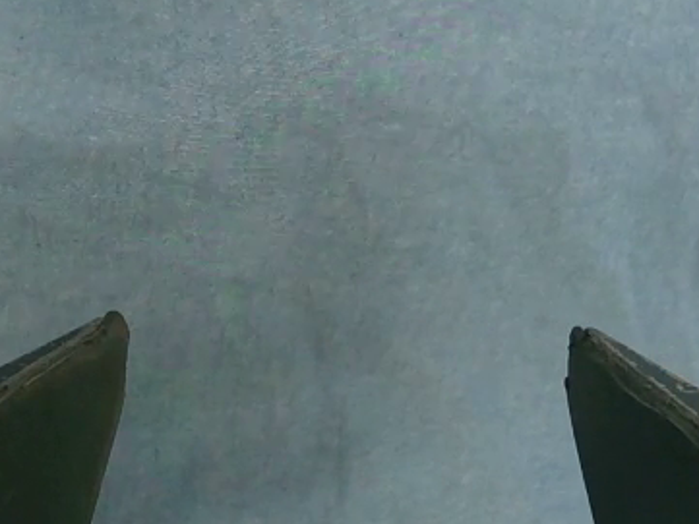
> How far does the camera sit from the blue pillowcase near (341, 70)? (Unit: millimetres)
191
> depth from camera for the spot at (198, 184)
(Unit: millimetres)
191
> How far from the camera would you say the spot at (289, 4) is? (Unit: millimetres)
192
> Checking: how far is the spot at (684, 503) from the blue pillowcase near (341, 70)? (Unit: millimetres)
134
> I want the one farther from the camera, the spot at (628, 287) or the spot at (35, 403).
spot at (628, 287)
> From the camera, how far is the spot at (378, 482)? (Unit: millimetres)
281
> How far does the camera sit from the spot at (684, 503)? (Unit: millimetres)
92
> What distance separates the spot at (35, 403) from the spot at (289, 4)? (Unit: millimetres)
121
